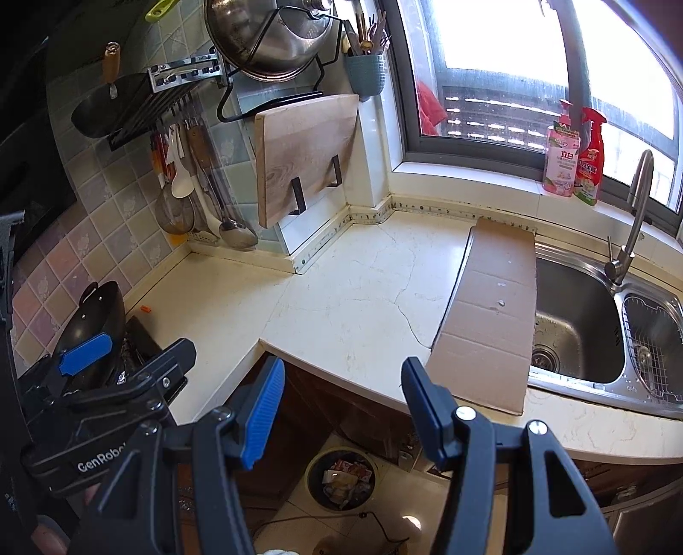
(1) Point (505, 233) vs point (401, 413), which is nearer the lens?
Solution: point (401, 413)
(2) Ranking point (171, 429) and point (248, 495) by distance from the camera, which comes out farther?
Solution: point (248, 495)
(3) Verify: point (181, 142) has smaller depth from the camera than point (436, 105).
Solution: yes
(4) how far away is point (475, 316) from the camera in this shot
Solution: roughly 412 millimeters
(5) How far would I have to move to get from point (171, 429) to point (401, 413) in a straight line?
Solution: roughly 359 millimeters
